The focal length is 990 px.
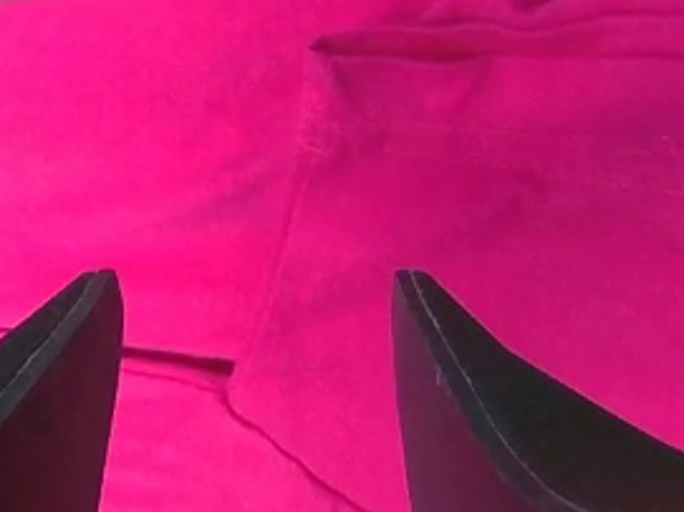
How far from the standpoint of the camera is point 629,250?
0.20 m

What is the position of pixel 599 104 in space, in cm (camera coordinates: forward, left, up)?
(18.9, -4.9, 2.9)

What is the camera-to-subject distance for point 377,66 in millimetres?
205

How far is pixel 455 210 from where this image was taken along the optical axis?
0.21 metres

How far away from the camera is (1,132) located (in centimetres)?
25.2

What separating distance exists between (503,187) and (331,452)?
0.08m

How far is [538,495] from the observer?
70mm

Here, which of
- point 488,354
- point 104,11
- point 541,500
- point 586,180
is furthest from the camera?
point 104,11

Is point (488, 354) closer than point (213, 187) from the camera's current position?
Yes

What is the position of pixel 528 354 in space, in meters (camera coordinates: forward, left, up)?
(0.215, -0.039, -0.020)

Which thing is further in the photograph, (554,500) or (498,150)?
(498,150)

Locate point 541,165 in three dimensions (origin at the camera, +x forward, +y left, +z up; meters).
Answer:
(0.199, -0.039, 0.018)

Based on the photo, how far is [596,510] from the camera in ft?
0.21

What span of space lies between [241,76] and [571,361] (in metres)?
0.09

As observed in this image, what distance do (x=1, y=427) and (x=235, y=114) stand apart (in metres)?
0.14

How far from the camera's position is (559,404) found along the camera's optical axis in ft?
0.31

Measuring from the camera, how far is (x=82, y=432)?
12.2 centimetres

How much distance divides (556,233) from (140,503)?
0.14m

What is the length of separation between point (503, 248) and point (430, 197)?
18 millimetres

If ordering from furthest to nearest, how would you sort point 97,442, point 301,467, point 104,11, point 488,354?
point 301,467 → point 104,11 → point 97,442 → point 488,354

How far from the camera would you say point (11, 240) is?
26.5cm

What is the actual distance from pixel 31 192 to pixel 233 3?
0.08m

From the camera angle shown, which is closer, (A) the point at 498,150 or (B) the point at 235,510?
(A) the point at 498,150
